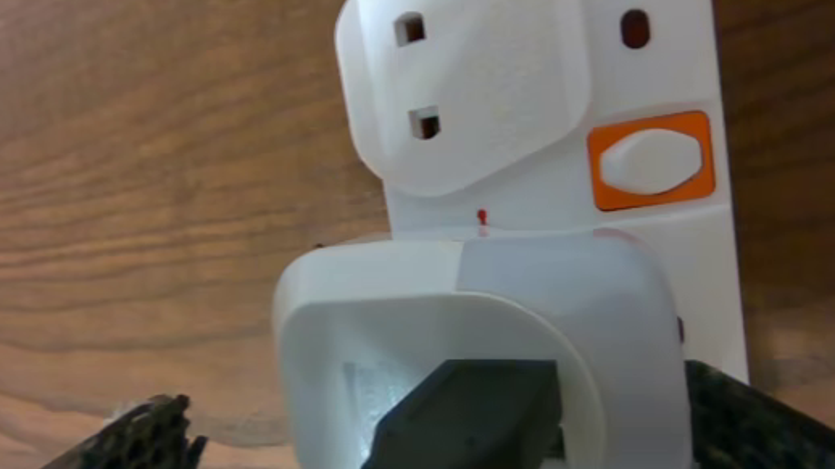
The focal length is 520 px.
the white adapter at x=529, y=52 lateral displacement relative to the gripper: Right by 22 millimeters
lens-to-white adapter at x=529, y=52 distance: 93 millimeters
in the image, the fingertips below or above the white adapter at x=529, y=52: Below
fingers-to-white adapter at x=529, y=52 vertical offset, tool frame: Up by 62 millimeters
